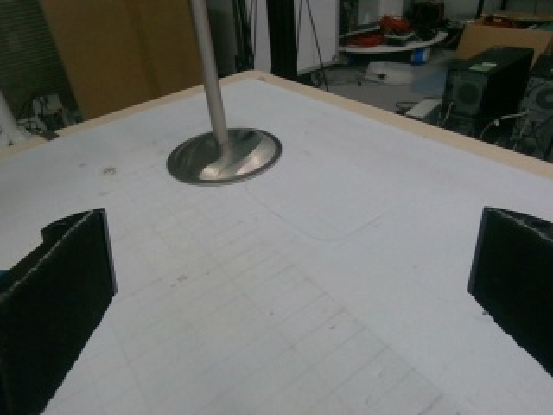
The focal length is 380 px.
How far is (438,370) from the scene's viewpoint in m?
0.229

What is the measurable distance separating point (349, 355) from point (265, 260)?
0.350ft

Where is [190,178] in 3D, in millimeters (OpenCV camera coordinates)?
(-100, -33, 433)

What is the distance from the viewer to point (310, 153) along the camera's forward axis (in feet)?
1.530

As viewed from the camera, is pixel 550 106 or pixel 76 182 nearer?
pixel 76 182

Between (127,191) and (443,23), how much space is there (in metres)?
3.496

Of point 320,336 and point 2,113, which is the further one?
point 2,113

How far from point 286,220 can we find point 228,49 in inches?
89.35

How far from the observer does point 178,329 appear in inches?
10.42

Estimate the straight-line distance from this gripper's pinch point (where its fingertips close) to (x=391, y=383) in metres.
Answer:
0.162

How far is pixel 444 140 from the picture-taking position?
46.4 cm

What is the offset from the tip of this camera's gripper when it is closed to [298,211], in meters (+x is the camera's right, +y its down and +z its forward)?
(0.019, -0.002, 0.257)

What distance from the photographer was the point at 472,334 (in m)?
0.248

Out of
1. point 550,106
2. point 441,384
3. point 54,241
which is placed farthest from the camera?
point 550,106

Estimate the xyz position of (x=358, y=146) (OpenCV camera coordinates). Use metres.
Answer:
(0.100, -0.076, 0.472)

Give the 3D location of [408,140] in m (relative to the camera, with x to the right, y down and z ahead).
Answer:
(0.161, -0.082, 0.472)

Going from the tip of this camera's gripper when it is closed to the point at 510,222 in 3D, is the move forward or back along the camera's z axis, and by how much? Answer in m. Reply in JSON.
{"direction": "back", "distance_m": 0.033}

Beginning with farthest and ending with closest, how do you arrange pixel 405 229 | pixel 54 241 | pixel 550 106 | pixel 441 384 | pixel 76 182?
pixel 550 106
pixel 76 182
pixel 405 229
pixel 441 384
pixel 54 241

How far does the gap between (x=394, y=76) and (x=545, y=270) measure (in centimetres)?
294.2

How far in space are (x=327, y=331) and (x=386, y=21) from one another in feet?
10.895

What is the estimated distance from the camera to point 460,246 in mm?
314

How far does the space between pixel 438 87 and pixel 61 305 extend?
2.820 m

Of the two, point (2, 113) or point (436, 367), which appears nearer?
point (436, 367)

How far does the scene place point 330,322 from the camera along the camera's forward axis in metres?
0.262

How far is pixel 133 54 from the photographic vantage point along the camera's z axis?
185.9 centimetres

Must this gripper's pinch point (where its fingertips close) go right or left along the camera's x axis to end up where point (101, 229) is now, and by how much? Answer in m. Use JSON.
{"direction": "left", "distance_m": 0.041}

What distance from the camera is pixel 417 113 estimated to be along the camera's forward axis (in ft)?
6.143
